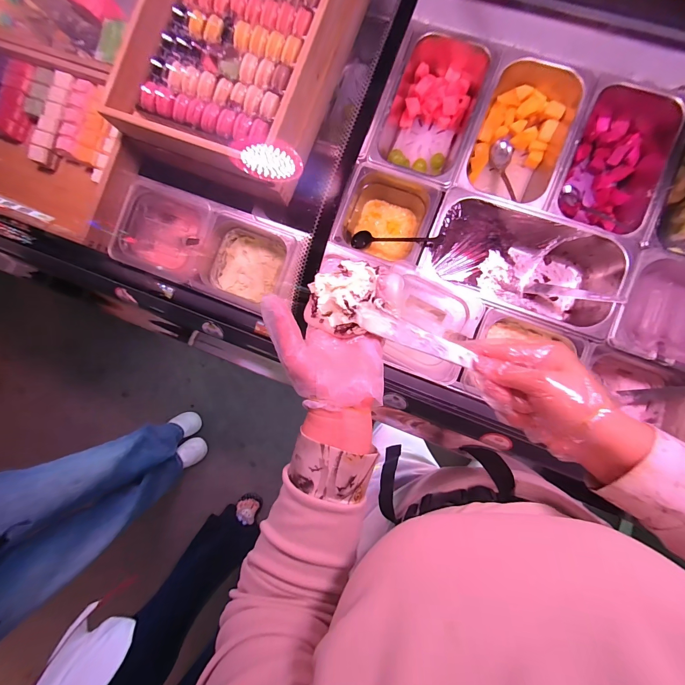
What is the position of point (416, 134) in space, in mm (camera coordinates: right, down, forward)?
(155, -433, 667)

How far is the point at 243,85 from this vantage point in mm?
502

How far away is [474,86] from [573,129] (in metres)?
0.21

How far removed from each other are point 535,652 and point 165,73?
0.81 m

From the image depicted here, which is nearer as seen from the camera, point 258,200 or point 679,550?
point 679,550

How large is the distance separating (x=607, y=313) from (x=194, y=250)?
2.449ft

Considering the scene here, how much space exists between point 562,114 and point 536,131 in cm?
4.4

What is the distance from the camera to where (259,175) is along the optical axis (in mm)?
530

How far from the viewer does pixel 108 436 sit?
1377 millimetres

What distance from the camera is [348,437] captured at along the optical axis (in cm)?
31.3

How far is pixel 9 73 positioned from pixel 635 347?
1.28m

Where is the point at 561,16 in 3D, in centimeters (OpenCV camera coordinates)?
(36.6, -54.5, 53.7)

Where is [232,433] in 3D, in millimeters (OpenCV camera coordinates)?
(-513, 423, 1489)

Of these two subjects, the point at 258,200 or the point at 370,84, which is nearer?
the point at 370,84

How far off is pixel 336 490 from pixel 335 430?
0.06 m

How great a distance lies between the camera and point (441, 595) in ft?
0.72

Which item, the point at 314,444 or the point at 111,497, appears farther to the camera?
the point at 111,497

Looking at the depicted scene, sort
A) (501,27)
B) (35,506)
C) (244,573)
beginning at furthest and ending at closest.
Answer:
(35,506), (501,27), (244,573)

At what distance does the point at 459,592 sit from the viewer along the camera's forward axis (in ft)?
0.72

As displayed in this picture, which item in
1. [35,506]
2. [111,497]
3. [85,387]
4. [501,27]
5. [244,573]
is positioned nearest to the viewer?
[244,573]

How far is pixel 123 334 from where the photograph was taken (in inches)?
56.09

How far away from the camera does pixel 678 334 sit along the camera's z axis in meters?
0.54

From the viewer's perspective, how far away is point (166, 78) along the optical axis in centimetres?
52.5
